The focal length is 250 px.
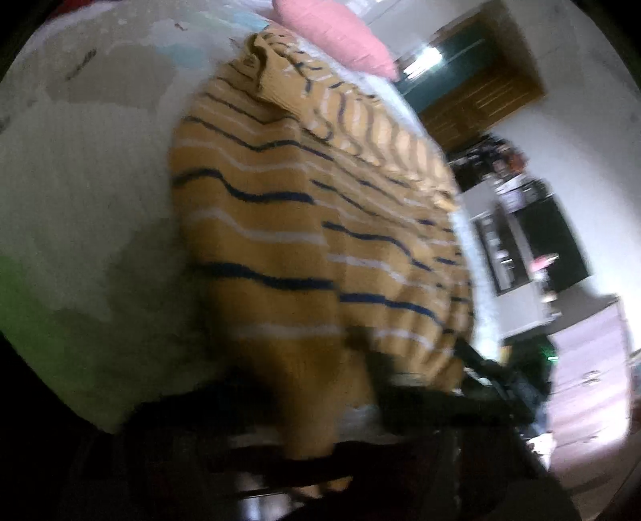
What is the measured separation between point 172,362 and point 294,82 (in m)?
0.261

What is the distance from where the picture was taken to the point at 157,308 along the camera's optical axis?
75mm

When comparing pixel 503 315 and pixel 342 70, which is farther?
pixel 503 315

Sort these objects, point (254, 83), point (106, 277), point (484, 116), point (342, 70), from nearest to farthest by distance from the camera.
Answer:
point (106, 277) → point (254, 83) → point (342, 70) → point (484, 116)

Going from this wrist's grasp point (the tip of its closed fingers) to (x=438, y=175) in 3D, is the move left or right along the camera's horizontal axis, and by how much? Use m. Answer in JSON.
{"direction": "right", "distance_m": 0.226}

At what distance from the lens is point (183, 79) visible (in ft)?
0.401

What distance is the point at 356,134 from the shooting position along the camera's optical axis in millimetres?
256

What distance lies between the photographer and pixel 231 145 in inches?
4.85

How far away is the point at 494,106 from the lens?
72.17 inches

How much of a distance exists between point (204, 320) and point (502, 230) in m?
1.978

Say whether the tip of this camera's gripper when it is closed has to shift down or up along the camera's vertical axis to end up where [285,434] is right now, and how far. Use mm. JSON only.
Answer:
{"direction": "down", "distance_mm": 35}

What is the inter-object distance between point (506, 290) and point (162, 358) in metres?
1.752

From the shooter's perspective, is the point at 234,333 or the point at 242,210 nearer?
the point at 234,333

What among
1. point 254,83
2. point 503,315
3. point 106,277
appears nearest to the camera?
point 106,277

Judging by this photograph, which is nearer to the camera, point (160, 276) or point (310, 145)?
point (160, 276)

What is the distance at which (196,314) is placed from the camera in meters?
0.085

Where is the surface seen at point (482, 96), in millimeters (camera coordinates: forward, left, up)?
(1967, -2036, 2135)

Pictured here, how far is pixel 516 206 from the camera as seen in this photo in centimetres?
159.3

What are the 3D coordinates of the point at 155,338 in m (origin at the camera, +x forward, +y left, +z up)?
(0.071, 0.057, -0.024)

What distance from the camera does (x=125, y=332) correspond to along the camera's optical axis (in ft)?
0.211

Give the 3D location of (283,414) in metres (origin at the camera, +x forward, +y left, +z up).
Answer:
(0.089, 0.014, -0.061)

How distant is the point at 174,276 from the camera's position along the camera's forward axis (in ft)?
0.274

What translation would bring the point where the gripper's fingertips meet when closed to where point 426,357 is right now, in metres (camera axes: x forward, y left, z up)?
(0.052, -0.091, -0.039)

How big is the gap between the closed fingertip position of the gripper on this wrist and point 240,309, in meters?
0.054

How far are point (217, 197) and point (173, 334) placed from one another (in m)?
0.061

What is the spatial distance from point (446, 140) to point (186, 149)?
3088 mm

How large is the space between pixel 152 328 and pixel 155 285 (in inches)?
0.63
